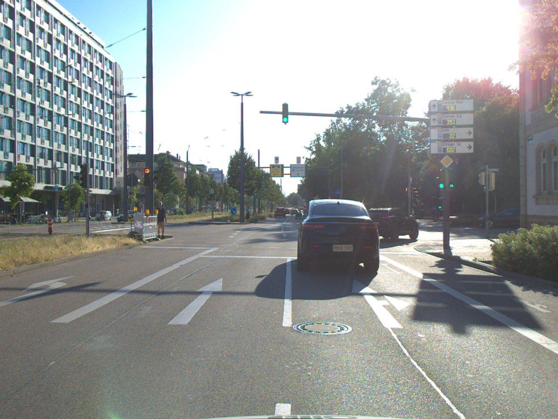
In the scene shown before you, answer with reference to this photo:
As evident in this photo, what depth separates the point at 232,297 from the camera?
965 centimetres

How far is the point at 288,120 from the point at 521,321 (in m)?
18.0

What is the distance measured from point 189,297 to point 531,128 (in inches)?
798

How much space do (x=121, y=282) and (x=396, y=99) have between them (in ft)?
216

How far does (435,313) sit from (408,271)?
5570mm

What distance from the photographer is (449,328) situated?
737 cm

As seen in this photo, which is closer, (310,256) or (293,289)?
(293,289)

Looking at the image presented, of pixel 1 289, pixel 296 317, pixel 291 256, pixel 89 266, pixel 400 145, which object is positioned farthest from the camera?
pixel 400 145

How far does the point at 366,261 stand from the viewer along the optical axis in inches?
541

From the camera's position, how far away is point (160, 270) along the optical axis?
45.5 feet

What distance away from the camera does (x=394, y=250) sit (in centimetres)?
2172

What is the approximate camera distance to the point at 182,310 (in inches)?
337

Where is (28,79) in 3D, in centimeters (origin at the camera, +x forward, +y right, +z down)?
(7960, -3530, -1744)

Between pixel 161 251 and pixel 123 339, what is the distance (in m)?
13.2

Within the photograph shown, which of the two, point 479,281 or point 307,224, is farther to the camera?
point 307,224

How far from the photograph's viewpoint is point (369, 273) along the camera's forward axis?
43.5 ft

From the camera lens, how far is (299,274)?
518 inches

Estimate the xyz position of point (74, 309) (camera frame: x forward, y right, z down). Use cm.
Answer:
(849, -307, 142)

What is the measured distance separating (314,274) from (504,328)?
19.8ft

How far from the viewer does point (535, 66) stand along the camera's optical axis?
1522cm

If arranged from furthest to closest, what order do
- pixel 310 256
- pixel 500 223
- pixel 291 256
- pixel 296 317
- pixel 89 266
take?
pixel 500 223 → pixel 291 256 → pixel 89 266 → pixel 310 256 → pixel 296 317

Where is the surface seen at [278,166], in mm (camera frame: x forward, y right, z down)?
(77215, -44, -5680)

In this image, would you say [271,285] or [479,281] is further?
[479,281]
